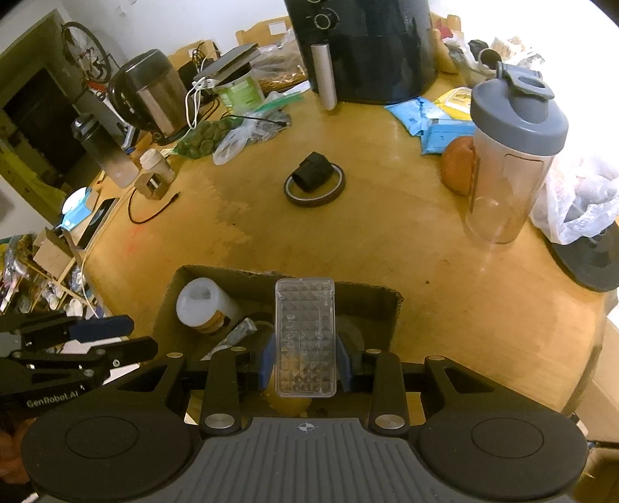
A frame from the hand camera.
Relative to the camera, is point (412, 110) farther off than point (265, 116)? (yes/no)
No.
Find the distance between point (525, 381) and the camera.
Roughly 20.6 centimeters.
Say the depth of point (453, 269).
Roughly 28.9 centimeters.
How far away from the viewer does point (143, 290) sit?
Roughly 40.9 centimeters.
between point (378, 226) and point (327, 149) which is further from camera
Point (327, 149).
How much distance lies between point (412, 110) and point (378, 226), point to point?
Roughly 25.5 centimeters.
